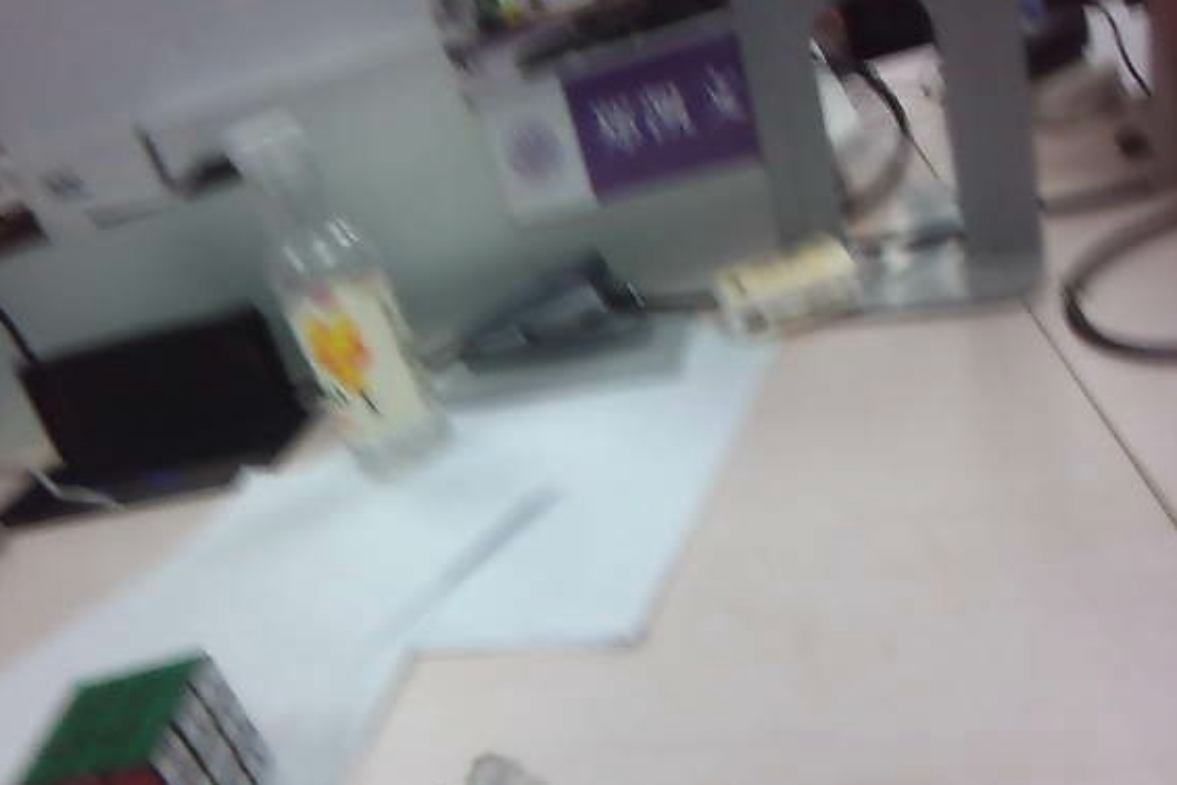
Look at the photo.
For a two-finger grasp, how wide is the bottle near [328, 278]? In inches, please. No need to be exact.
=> 2 inches
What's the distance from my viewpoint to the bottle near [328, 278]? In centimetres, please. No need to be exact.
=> 53 centimetres
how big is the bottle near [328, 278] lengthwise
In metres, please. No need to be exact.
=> 0.21 metres
